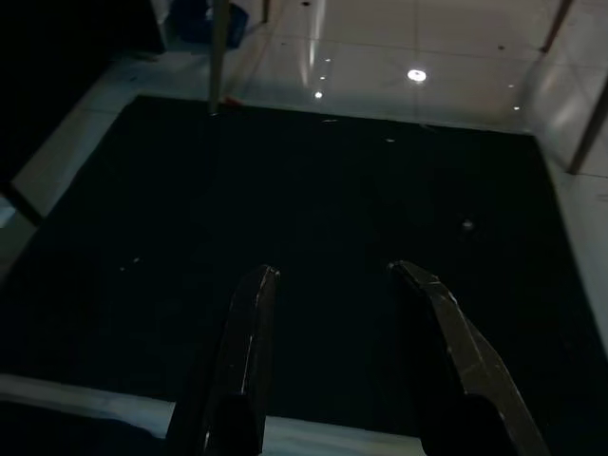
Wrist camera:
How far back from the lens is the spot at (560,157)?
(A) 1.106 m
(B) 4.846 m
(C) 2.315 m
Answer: A
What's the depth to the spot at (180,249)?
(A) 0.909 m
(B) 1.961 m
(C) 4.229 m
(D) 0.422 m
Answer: A
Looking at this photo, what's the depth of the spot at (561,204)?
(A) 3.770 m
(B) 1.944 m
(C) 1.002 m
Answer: C
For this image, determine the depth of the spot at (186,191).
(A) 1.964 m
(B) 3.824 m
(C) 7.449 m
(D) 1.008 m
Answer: D
